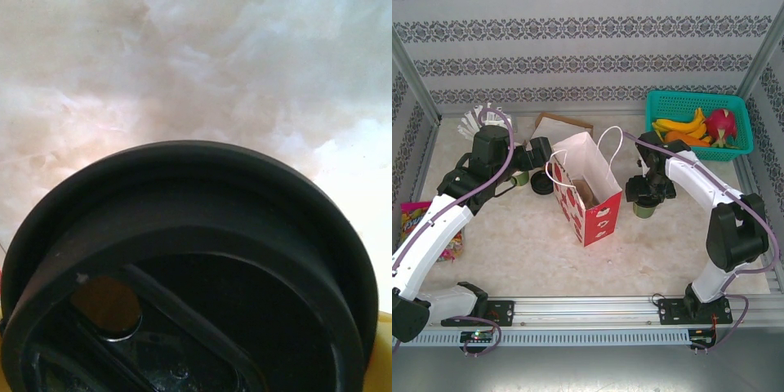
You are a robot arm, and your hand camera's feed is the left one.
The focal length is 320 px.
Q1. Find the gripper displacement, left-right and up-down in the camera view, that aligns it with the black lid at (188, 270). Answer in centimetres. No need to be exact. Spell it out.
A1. Right zero centimetres, up three centimetres

